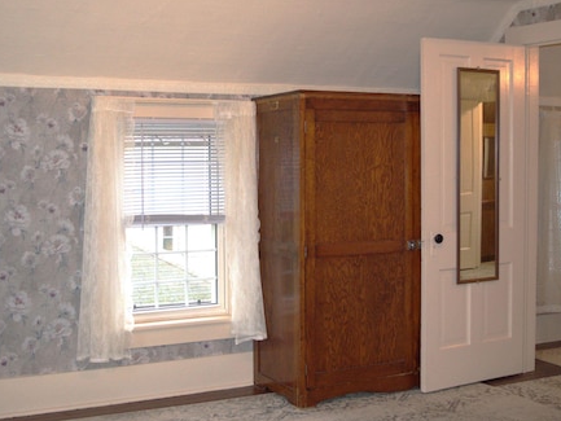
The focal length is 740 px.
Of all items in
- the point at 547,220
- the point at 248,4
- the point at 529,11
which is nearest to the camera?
the point at 248,4

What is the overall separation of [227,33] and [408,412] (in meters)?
2.56

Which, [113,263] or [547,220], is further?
[547,220]

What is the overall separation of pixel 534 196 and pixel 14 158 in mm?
3500

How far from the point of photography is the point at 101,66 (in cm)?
447

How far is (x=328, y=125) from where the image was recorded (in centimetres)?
455

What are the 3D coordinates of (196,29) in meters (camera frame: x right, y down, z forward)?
(-0.51, -1.10, 4.44)

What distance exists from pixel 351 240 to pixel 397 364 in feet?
2.93

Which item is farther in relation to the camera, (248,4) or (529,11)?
(529,11)

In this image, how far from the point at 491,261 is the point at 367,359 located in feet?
3.62

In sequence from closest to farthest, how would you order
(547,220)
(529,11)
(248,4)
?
(248,4) → (529,11) → (547,220)

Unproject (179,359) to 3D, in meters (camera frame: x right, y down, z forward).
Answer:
(-0.66, 0.98, 4.86)

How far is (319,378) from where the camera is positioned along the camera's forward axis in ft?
15.1

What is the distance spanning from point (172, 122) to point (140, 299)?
3.88 ft

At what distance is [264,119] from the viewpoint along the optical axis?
16.0ft

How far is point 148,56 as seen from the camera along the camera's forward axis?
4.51 metres

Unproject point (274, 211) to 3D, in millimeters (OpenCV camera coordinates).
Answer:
(-43, 8, 4800)

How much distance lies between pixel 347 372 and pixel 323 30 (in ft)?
7.21

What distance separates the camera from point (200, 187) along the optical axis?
4867mm

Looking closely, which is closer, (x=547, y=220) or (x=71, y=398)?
(x=71, y=398)

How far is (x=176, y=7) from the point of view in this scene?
4246mm

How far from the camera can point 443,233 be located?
190 inches

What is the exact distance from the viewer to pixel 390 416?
14.6 ft
